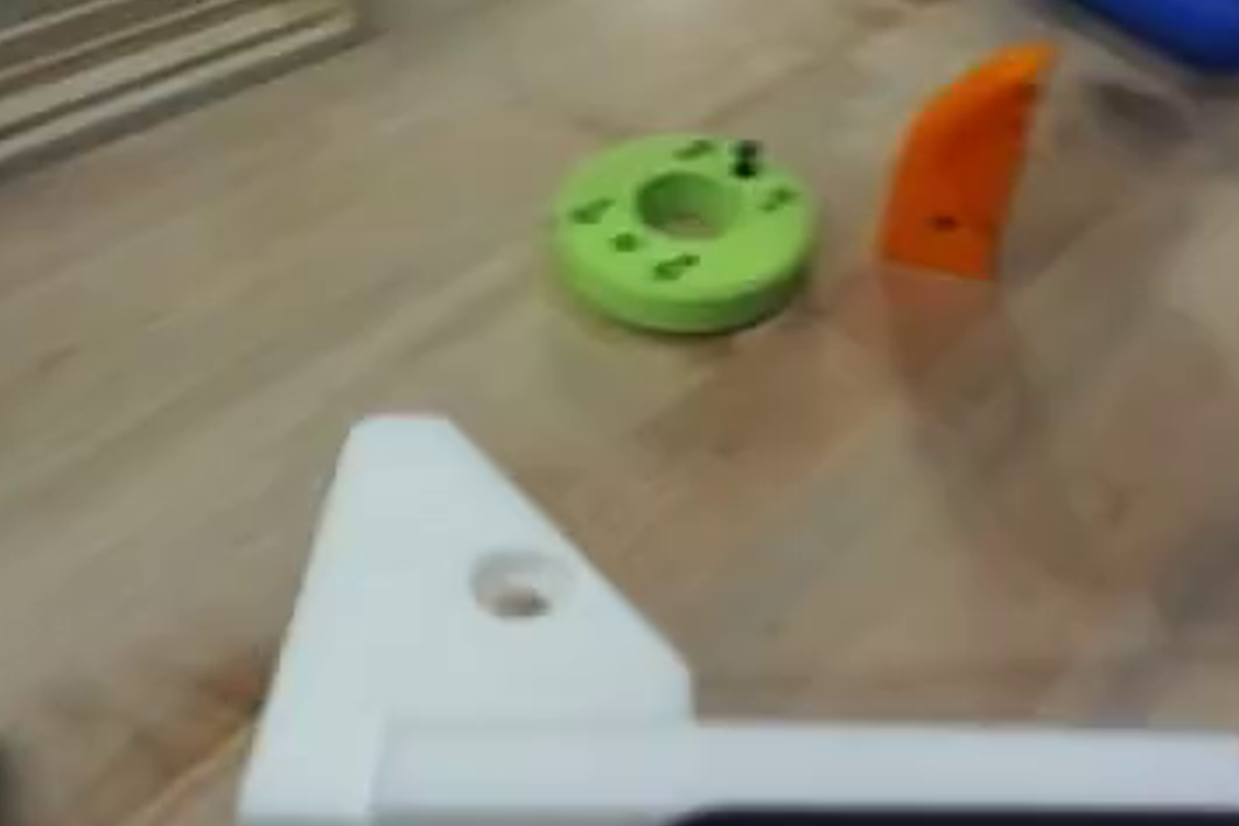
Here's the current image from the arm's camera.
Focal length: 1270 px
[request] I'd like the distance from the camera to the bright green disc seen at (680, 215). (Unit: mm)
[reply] 457 millimeters
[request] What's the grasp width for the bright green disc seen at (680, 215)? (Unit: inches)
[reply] 3.4 inches
